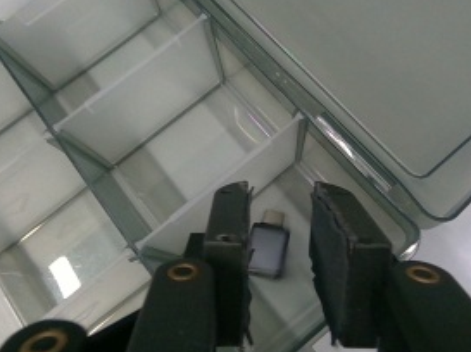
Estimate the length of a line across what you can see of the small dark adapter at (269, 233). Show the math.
Physical size ≈ 2.5 cm
Edges: (267, 275), (271, 209)
Size in pixels = √((271 - 267)² + (275 - 209)²) = 66 px
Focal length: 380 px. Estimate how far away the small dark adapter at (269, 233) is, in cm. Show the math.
Distance = focal length · physical size / size in pixels = 380 · 2.5 / 66 = 14.4 cm
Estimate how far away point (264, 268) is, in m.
0.134
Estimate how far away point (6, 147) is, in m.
0.164
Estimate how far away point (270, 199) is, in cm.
14.8
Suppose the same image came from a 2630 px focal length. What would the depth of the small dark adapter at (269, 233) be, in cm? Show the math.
Distance = focal length · physical size / size in pixels = 2630 · 2.5 / 66 = 99.6 cm
